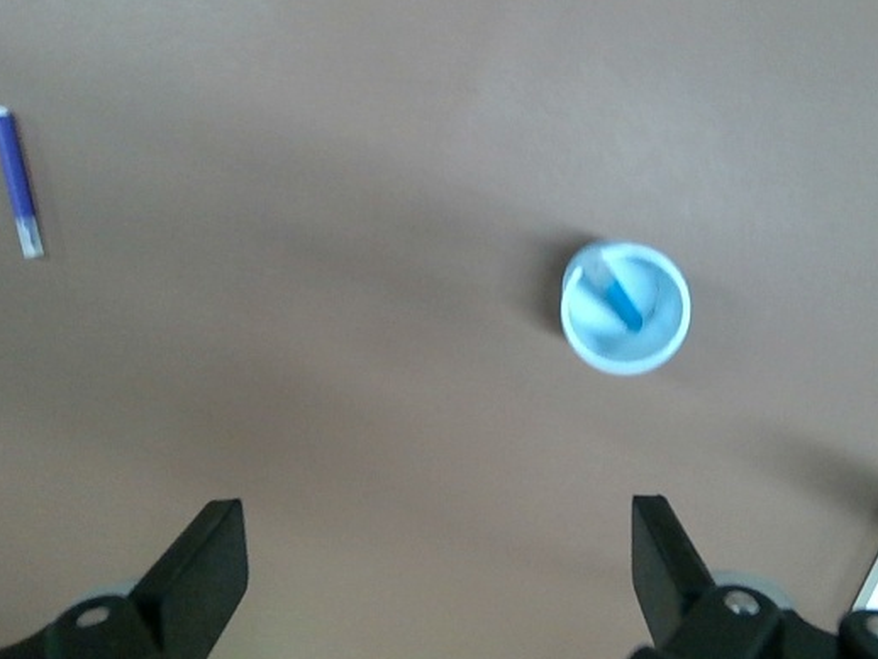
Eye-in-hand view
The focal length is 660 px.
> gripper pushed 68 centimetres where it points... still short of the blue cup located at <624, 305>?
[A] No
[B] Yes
A
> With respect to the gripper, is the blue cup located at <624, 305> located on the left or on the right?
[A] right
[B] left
A
